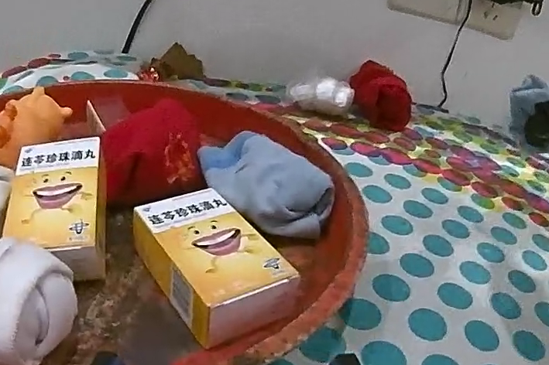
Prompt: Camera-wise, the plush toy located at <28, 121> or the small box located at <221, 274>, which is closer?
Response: small box

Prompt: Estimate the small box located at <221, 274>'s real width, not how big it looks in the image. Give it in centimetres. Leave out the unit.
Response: 5.8

